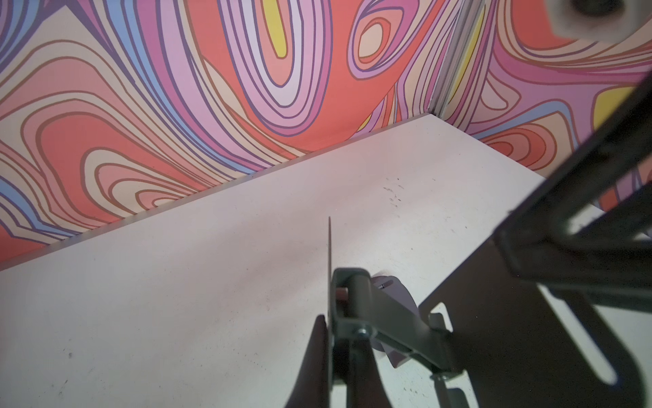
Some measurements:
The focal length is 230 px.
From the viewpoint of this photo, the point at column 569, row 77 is 43 centimeters away.
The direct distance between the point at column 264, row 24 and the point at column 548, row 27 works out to 53 centimeters.
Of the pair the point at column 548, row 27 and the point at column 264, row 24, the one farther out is the point at column 548, row 27.
